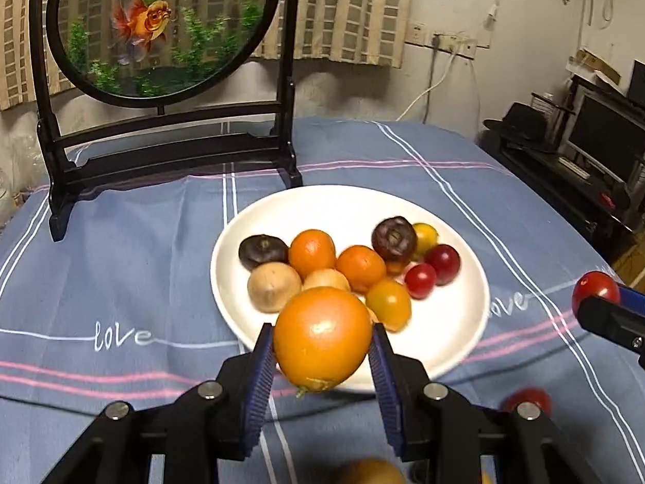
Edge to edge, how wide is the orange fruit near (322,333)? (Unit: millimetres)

33 millimetres

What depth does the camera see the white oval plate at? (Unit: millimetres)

262 millimetres

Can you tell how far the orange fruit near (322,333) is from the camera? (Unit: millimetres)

100 millimetres

